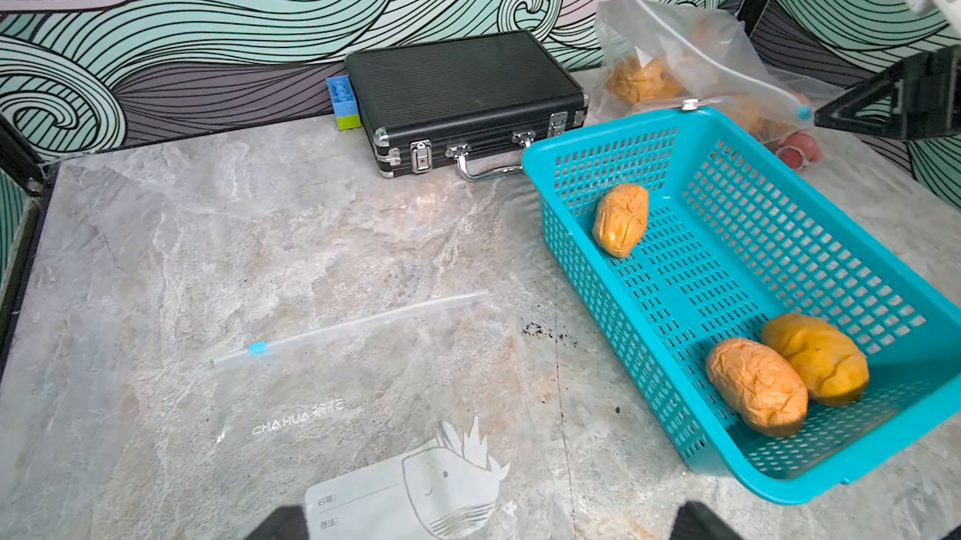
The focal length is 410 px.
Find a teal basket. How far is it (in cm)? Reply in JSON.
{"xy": [749, 252], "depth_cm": 47.7}
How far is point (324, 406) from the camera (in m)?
0.375
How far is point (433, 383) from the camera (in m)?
0.392
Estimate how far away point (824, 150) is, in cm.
64.1
